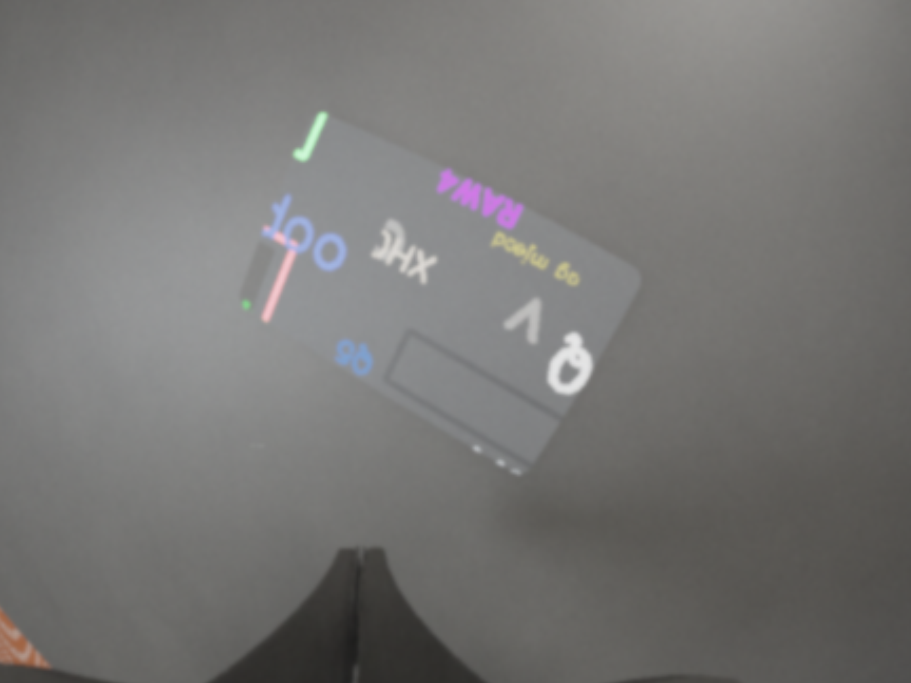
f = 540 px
[request] How much should the hand move in the plane at right angles to the fingers to point right at the spot at x=9, y=70 (inches)? A rough figure will do. Answer in a sentence.
[reply] Move the gripper 6 inches left and 5 inches up.
[request] With depth held fixed, what translation aligns the gripper with the card (inches)? A rough figure will do. Answer in a sentence.
[reply] Adjust 1 inch right and 2 inches up.
[request] Figure out whether the spot at x=188, y=171 lies left or right of the hand. Tell me briefly.
[reply] Left, no doubt.
[request] What move in the plane at right angles to the fingers makes the tool tip face the spot at x=631, y=372 head-on (inches)? A rough figure will do. Tell me briefly.
[reply] Just 2 inches right and 2 inches up.
[request] What's the approach-axis offset to the spot at x=188, y=171 from the fingertips (inches)? A rough figure will do. Tell me briefly.
[reply] 2 inches.
[request] How far does the TCP still need to travel forward to reach the level of the spot at x=9, y=70 (inches)? A rough figure will do. Tell me briefly.
[reply] Approximately 4 inches.
